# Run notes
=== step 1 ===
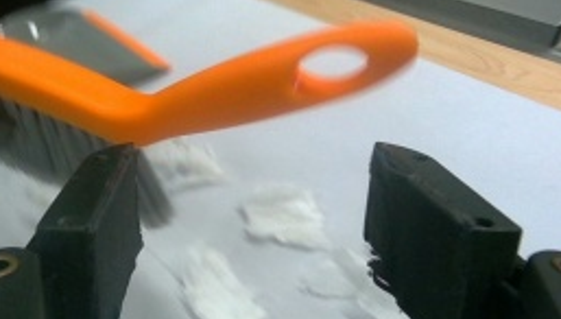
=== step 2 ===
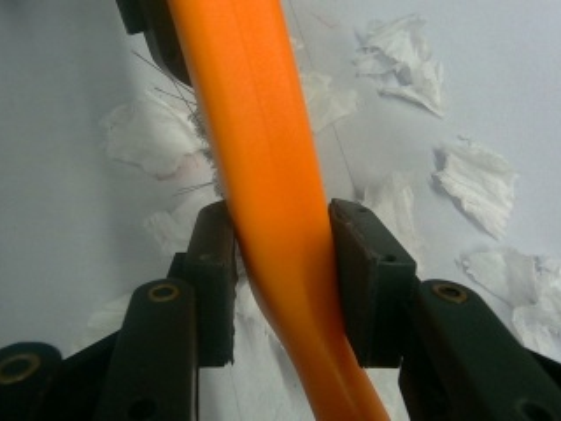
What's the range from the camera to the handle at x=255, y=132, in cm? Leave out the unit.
8.2

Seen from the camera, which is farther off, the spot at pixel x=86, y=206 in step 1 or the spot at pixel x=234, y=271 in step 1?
spot at pixel x=234, y=271 in step 1

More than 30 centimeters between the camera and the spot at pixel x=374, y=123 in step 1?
Yes

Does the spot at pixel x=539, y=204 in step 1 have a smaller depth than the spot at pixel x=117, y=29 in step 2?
No

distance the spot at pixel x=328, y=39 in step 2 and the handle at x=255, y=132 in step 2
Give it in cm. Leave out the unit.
20.5

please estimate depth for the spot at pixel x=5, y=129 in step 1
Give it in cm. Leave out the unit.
19.2

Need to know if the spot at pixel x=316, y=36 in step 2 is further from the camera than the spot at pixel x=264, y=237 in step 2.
Yes

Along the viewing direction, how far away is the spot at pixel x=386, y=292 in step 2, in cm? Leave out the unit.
7.6

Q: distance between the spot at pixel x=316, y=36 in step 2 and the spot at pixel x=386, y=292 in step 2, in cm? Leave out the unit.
22.5

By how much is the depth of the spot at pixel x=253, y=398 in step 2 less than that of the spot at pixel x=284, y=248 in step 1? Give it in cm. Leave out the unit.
11.9

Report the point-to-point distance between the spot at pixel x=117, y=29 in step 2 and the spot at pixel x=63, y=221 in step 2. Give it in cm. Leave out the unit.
12.4

